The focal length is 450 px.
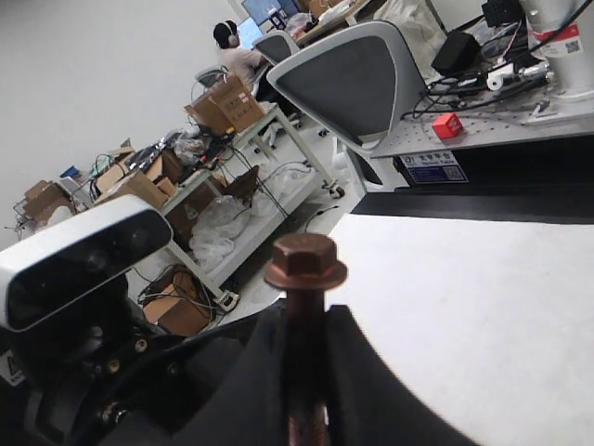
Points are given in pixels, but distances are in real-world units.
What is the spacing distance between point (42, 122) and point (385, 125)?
129.35 inches

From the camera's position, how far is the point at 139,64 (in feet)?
13.16

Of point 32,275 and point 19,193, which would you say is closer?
point 32,275

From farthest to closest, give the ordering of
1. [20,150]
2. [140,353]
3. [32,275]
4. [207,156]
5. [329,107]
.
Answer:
1. [20,150]
2. [207,156]
3. [329,107]
4. [140,353]
5. [32,275]

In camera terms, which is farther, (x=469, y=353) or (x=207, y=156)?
(x=207, y=156)

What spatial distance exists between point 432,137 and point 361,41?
469mm

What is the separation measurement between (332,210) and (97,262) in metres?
2.46

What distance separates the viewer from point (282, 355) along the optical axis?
3.61 inches

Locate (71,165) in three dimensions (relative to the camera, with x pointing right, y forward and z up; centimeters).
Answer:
(-190.4, 379.8, 31.0)

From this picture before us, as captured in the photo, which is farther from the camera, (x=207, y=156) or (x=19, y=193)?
(x=19, y=193)

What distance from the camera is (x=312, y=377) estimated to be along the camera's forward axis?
10.4cm

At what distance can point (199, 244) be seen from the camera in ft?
9.09

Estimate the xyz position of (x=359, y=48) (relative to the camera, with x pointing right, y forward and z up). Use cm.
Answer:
(15.4, 117.6, 39.8)

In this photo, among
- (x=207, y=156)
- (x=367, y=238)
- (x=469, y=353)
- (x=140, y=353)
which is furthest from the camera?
(x=207, y=156)

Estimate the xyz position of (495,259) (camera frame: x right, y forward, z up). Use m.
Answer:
(0.243, 0.567, -0.070)

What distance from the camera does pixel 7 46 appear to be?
351.7 cm

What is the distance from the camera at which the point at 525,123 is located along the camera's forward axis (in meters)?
0.65

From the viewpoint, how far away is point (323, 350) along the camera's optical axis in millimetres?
99

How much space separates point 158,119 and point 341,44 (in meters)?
3.24

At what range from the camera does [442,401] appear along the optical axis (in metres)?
0.46

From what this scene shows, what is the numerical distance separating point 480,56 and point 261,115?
1.74m

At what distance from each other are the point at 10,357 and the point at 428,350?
0.42 m

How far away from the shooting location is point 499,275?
0.54 m
